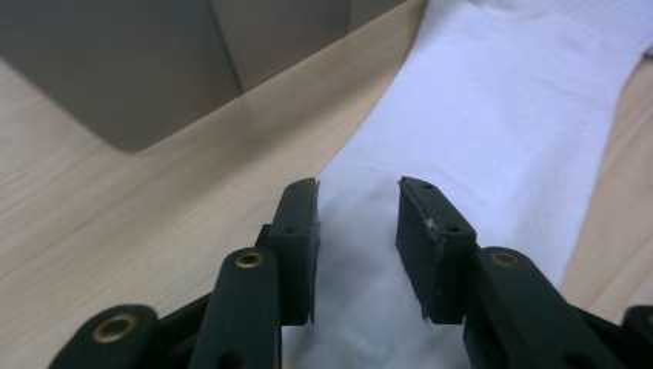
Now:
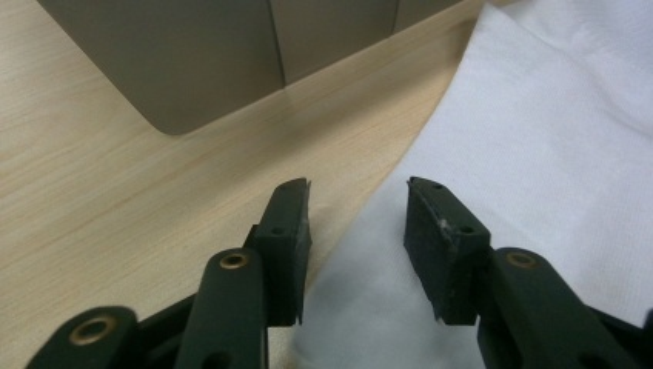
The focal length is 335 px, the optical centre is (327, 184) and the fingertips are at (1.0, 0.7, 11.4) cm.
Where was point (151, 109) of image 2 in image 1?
[103, 128]
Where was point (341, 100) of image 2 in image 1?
[299, 104]
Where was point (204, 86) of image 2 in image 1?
[156, 101]
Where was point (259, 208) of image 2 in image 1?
[223, 219]
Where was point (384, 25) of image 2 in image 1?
[337, 26]
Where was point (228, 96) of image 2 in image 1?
[183, 108]
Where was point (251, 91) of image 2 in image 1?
[206, 102]
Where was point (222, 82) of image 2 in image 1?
[175, 95]
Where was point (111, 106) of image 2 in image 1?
[63, 126]
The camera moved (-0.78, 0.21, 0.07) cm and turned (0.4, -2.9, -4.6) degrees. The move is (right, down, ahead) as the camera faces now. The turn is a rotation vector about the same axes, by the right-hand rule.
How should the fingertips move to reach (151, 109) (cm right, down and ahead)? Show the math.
In image 1: (103, 128)
Lens distortion: small
Corrected for the turn = (103, 128) rotated by (-0.4, 2.9, 4.6) degrees = (132, 116)
Disparity in x = 132 - 151 = -19 px
Pixels from centre = 132 - 327 = -195 px
Depth = (focal length × move right - pixels from centre × move ahead) / disparity = (335 × (-0.78) - (-195) × 0.07) / (-19) = (-261.3 - (-13.65)) / (-19) = -247.65 / (-19) = 13.0 cm
Right of the camera = (x - centre x) × depth / focal length = (151 - 327) × 13.0 / 335 = -6.8 cm
Down from the camera = (y - centre y) × depth / focal length = (109 - 184) × 13.0 / 335 = -2.9 cm
Offset = (right, down, depth) - fingertips = (-6.8, -2.9, 13.0) - (1.0, 0.7, 11.4) = (-7.8, -3.6, 1.6) cm
Is that point where the fingertips would close? no
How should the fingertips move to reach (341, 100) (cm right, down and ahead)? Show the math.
In image 1: (299, 104)
Lens distortion: small
Corrected for the turn = (299, 104) rotated by (-0.4, 2.9, 4.6) degrees = (322, 105)
Disparity in x = 322 - 341 = -19 px
Pixels from centre = 322 - 327 = -5 px
Depth = (focal length × move right - pixels from centre × move ahead) / disparity = (335 × (-0.78) - (-5) × 0.07) / (-19) = (-261.3 - (-0.35)) / (-19) = -260.95 / (-19) = 13.7 cm
Right of the camera = (x - centre x) × depth / focal length = (341 - 327) × 13.7 / 335 = 0.6 cm
Down from the camera = (y - centre y) × depth / focal length = (100 - 184) × 13.7 / 335 = -3.4 cm
Offset = (right, down, depth) - fingertips = (0.6, -3.4, 13.7) - (1.0, 0.7, 11.4) = (-0.4, -4.1, 2.3) cm
Is that point where the fingertips would close? no
